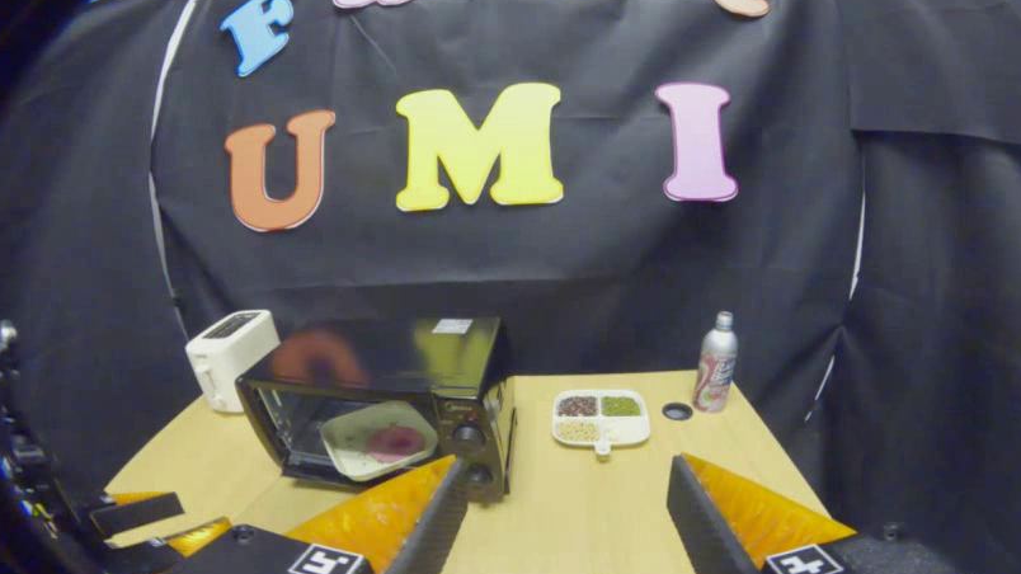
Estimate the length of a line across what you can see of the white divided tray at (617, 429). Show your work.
Physical span ~ 15.9 cm
Edges: (553, 424), (649, 424)
Span in the image = 649 - 553 = 96 px
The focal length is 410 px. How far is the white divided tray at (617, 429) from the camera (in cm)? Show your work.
Distance from the camera = focal length * physical span / span in the image = 410 * 15.9 / 96 = 67.9 cm
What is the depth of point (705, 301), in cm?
83.0
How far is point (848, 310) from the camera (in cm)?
83.3
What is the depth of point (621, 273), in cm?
80.7
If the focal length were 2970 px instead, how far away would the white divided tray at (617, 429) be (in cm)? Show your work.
Distance from the camera = focal length * physical span / span in the image = 2970 * 15.9 / 96 = 491.9 cm
